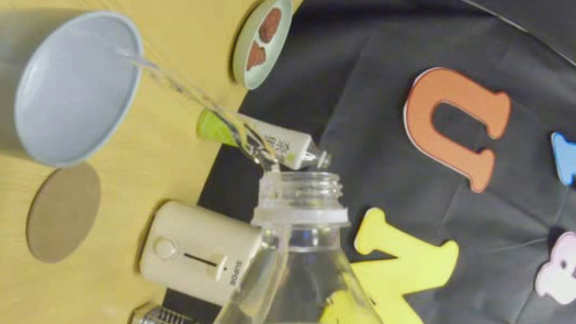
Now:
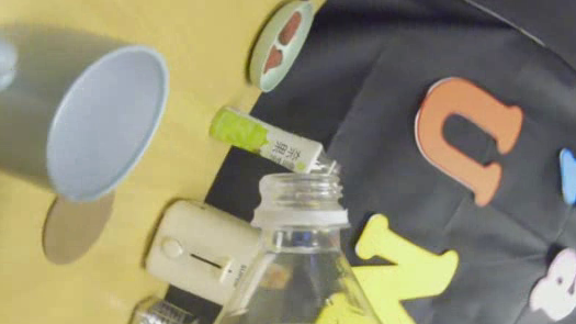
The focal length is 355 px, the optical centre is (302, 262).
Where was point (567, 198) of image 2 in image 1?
[563, 179]
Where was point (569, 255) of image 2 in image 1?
[571, 237]
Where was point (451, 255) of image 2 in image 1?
[451, 245]
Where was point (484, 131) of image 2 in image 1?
[473, 118]
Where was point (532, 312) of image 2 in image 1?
[539, 298]
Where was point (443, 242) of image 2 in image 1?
[442, 232]
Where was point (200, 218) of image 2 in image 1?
[192, 217]
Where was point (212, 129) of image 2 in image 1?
[199, 127]
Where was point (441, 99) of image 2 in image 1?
[427, 89]
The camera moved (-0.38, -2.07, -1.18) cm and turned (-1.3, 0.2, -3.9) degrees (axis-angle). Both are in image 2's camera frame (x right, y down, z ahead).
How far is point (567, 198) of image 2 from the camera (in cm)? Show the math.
In image 1: (563, 179)
Lens distortion: too large to triangulate
Estimated depth ≈ 80.6 cm
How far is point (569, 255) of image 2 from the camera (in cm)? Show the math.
In image 1: (571, 237)
Lens distortion: too large to triangulate
Estimated depth ≈ 84.4 cm
